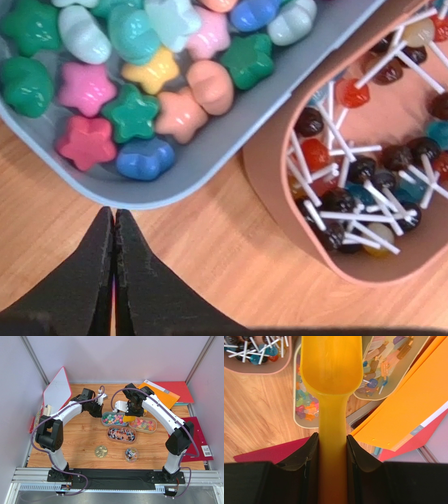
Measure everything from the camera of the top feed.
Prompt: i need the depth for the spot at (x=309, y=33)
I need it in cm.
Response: 23.1 centimetres

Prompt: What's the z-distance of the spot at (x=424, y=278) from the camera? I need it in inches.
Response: 12.5 inches

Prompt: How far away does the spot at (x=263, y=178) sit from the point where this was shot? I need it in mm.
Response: 238 millimetres

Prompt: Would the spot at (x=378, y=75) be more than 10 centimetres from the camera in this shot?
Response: Yes

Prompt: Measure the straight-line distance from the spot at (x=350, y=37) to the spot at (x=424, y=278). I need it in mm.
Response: 158 millimetres

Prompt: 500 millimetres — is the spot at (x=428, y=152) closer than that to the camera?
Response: Yes

